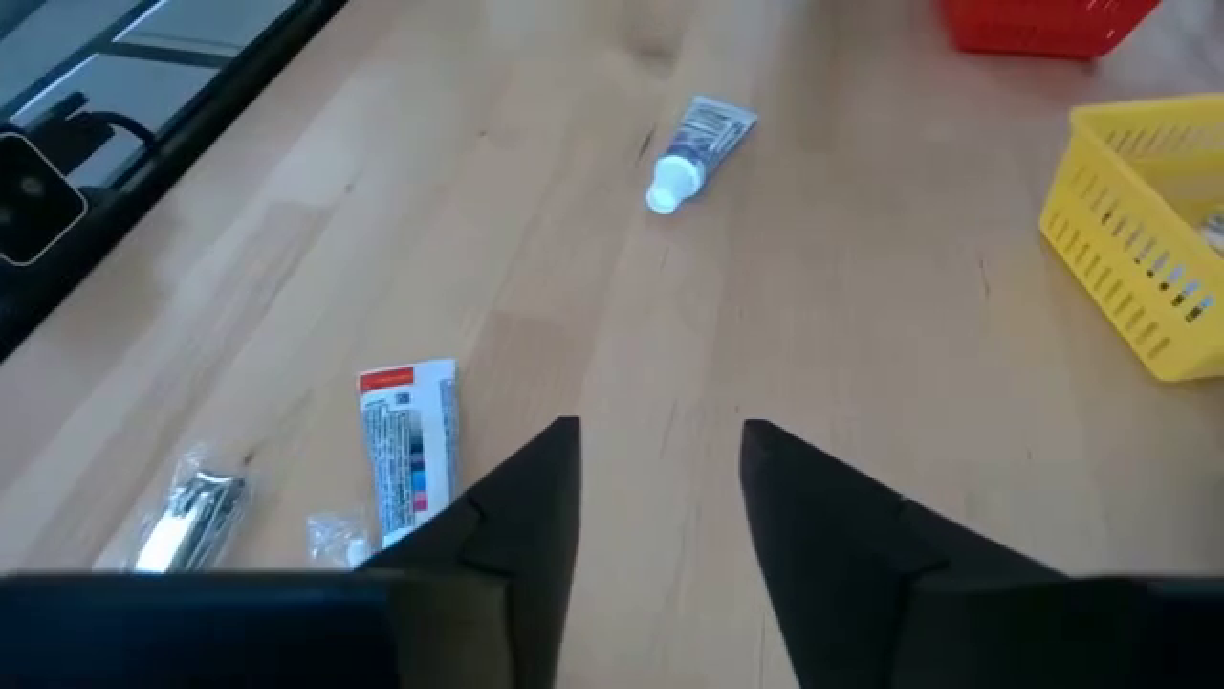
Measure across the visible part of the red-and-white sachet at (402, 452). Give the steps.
Real size ≈ 3.0 cm
Opposite edges: (368, 455), (456, 449)
Size in pixels = sqrt((456 - 368)^2 + (455 - 449)^2) = 88 px
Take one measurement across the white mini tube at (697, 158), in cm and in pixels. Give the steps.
Real size ≈ 2.5 cm
Opposite edges: (670, 143), (715, 169)
Size in pixels = sqrt((715 - 670)^2 + (169 - 143)^2) = 52 px
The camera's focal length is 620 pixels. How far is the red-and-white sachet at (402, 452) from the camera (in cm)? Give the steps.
Depth = focal length * real size / size in pixels = 620 * 3.0 / 88 = 21.1 cm
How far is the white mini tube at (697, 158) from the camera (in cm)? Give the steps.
Depth = focal length * real size / size in pixels = 620 * 2.5 / 52 = 29.8 cm
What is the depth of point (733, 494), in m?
0.22
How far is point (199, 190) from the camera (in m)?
0.31
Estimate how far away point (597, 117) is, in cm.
34.3
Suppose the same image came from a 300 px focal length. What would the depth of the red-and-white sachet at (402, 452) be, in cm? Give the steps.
Depth = focal length * real size / size in pixels = 300 * 3.0 / 88 = 10.2 cm
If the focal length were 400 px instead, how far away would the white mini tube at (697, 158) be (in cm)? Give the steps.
Depth = focal length * real size / size in pixels = 400 * 2.5 / 52 = 19.2 cm
